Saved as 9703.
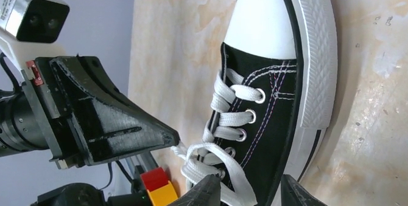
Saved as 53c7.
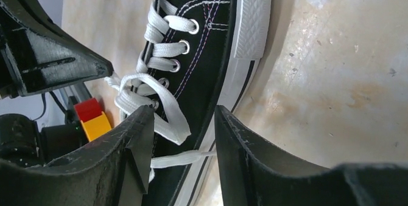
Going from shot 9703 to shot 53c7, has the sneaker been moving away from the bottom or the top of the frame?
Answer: the bottom
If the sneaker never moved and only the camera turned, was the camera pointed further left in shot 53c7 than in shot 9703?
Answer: no
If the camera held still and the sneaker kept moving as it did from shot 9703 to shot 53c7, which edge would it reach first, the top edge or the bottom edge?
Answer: the top edge
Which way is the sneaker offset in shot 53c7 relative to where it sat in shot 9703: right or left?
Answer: left
